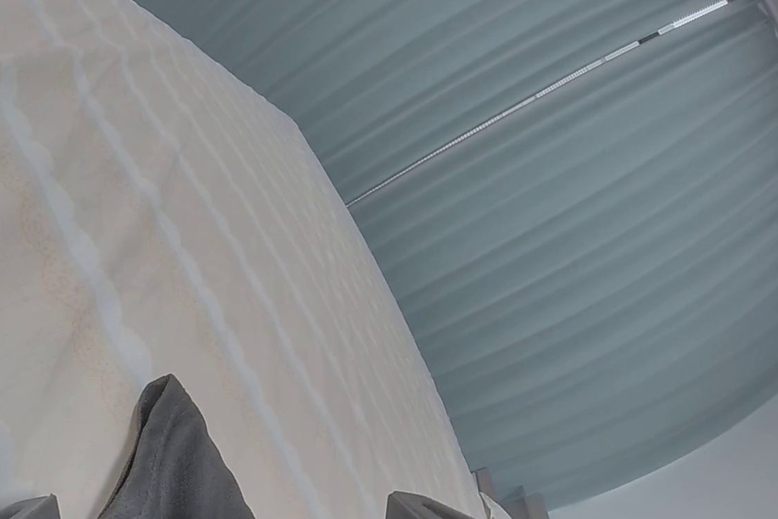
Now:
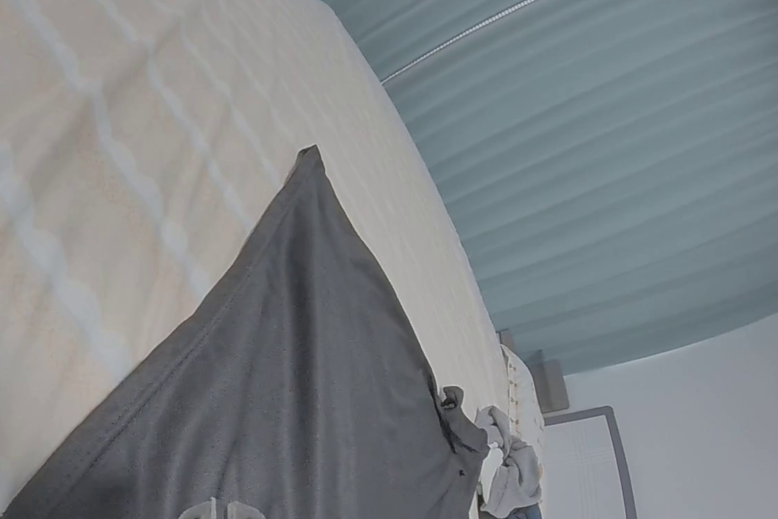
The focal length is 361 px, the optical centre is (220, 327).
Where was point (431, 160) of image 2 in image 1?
[407, 287]
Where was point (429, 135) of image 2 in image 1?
[405, 259]
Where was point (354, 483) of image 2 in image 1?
out of view
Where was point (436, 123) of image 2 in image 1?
[413, 246]
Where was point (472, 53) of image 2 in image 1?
[453, 166]
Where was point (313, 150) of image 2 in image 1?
[210, 383]
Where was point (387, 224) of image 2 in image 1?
[360, 447]
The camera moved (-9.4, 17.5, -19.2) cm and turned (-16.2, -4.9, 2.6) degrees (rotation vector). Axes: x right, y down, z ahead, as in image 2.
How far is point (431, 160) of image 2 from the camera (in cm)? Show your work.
In image 1: (407, 287)
Lens distortion: too large to triangulate
Estimated depth ~ 128.3 cm
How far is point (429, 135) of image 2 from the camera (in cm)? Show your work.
In image 1: (405, 259)
Lens distortion: too large to triangulate
Estimated depth ~ 123.2 cm
